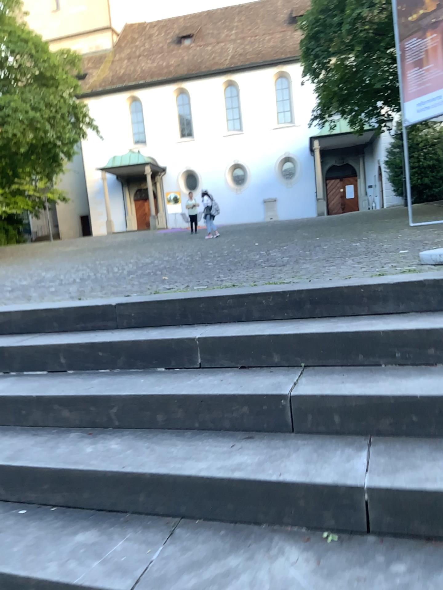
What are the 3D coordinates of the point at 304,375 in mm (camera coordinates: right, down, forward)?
(328, 341, 1931)

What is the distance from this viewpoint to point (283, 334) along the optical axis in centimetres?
209

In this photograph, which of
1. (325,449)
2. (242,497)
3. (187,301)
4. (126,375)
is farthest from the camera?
(187,301)

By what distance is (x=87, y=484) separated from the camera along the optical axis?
1667mm

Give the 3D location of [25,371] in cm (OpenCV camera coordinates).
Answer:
(-99, 42, 252)

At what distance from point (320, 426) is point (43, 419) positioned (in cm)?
117

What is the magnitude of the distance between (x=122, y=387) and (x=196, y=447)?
45 cm

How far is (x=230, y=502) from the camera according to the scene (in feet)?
4.88

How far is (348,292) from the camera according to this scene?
2.30 meters

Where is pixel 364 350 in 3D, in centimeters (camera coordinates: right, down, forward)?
(57, 25, 196)

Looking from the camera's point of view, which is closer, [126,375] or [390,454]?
[390,454]

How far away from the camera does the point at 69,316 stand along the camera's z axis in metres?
2.83

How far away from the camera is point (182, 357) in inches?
87.9

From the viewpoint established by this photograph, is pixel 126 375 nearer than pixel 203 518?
No

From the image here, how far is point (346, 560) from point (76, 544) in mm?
788

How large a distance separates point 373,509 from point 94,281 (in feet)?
11.6

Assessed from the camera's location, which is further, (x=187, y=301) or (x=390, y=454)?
(x=187, y=301)

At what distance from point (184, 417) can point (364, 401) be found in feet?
2.18

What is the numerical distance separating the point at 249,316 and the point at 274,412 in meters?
0.72

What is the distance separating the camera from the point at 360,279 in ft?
7.89

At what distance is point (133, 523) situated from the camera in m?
1.56

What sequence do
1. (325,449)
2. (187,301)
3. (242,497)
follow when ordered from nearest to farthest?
1. (242,497)
2. (325,449)
3. (187,301)

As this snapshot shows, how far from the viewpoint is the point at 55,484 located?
1.71 meters
